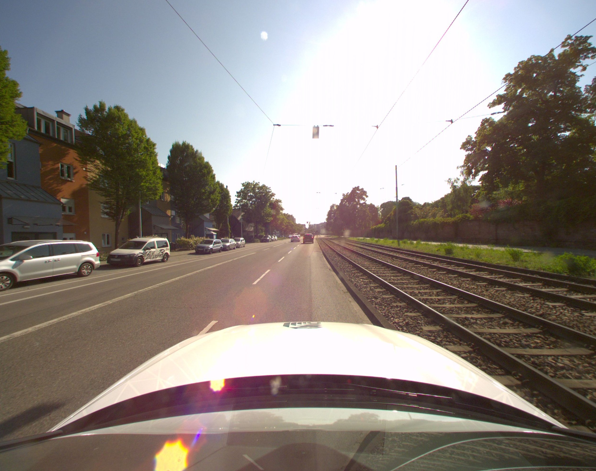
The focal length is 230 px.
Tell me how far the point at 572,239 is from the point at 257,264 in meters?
18.2

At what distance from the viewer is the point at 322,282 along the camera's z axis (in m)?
7.45

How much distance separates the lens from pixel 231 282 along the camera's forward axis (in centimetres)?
774

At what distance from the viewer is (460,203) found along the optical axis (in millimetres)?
45147

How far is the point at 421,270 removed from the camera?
917 centimetres

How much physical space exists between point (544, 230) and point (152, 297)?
845 inches

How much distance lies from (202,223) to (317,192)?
20.0 metres

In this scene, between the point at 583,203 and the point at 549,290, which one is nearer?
the point at 549,290

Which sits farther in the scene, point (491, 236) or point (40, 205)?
point (491, 236)

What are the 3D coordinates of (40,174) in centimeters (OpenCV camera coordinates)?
(-1730, -407, 1551)

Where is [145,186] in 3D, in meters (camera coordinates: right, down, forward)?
(-12.45, -3.94, 18.82)

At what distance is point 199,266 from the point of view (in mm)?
12140

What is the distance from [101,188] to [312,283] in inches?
775

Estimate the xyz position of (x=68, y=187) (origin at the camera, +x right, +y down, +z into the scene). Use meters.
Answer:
(-18.10, -3.76, 18.21)

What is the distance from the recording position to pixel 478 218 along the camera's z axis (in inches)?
810

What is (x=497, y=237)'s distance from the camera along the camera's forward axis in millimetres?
18520

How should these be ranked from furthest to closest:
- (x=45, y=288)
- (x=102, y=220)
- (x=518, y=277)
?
(x=102, y=220) > (x=45, y=288) > (x=518, y=277)

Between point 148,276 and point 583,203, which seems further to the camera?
point 583,203

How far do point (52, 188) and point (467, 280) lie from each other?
25926mm

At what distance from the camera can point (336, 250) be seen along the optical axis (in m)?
22.7

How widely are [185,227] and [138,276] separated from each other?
2212 cm

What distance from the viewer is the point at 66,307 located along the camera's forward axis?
528 cm

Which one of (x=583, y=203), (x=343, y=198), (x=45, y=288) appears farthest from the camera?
(x=343, y=198)
